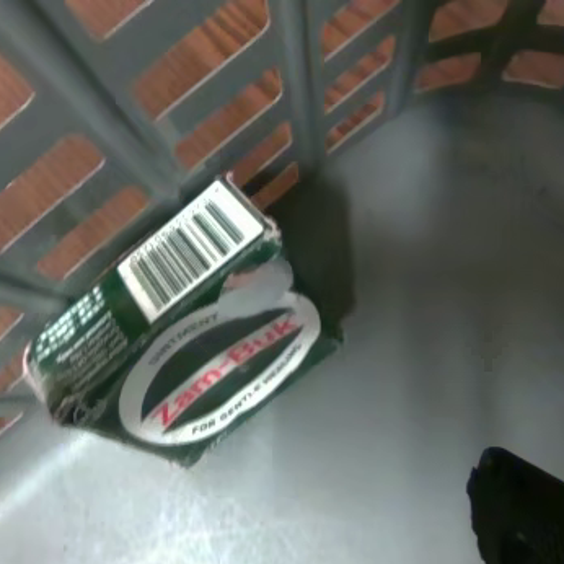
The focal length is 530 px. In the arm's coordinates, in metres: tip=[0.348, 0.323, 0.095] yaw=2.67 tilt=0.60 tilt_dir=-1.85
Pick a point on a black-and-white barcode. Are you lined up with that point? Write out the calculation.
Black-and-white barcode: at (214, 227)
Going straight down, the gripper lands at: (250, 431)
Gap right in the image ≈ -0.003 m
Gap up in the image ≈ 0.049 m
Image right, in the arm's axes = (cos(yaw), sin(yaw)) = (cos(2.67), sin(2.67)) = (-0.891, 0.454)
Image up, in the arm's axes = (-sin(yaw), cos(yaw)) = (-0.454, -0.891)
Move = gap right × image right + gap up × image up = -0.003 × (-0.891, 0.454) + 0.049 × (-0.454, -0.891) = (-0.020, -0.045) m
Target = tip + move = (0.348, 0.323) + (-0.020, -0.045) = (0.328, 0.278) m
Distance to move = √((-0.020)² + (-0.045)²) = 0.049 m
Lined up (within 0.02 m)? 0.049 ≥ 0.02, so no
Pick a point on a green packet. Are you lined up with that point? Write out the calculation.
Green packet: at (196, 331)
Going straight down, the gripper lands at: (250, 431)
Gap right in the image ≈ -0.007 m
Gap up in the image ≈ 0.028 m
Image right, in the arm's axes = (cos(yaw), sin(yaw)) = (cos(2.67), sin(2.67)) = (-0.891, 0.454)
Image up, in the arm's axes = (-sin(yaw), cos(yaw)) = (-0.454, -0.891)
Move = gap right × image right + gap up × image up = -0.007 × (-0.891, 0.454) + 0.028 × (-0.454, -0.891) = (-0.006, -0.028) m
Target = tip + move = (0.348, 0.323) + (-0.006, -0.028) = (0.342, 0.295) m
Distance to move = √((-0.006)² + (-0.028)²) = 0.029 m
Lined up (within 0.02 m)? 0.029 ≥ 0.02, so no
